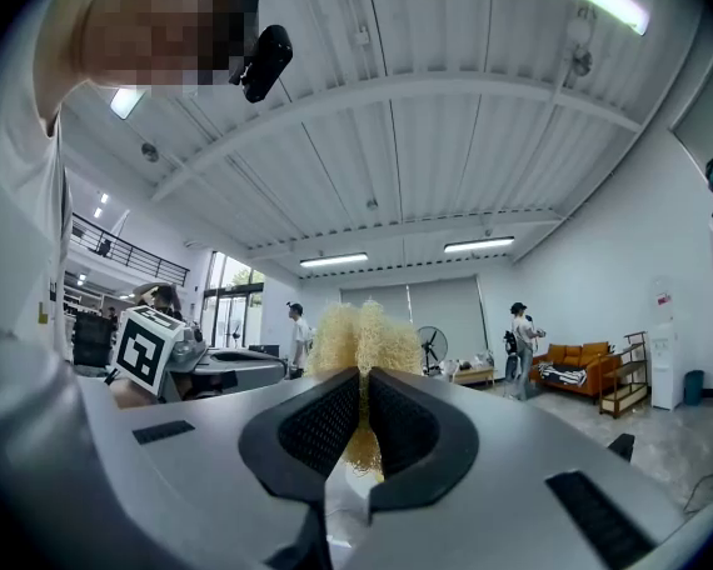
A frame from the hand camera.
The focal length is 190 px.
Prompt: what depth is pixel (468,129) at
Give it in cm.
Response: That's 113.4 cm.

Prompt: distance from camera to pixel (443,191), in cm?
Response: Roughly 191.8 cm.

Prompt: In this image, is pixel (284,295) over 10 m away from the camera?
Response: no

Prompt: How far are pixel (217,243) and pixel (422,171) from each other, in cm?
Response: My estimate is 294.2 cm.

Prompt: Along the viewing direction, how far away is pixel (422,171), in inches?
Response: I'd estimate 65.4 in.

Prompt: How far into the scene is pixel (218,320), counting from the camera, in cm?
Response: It's about 542.8 cm away.

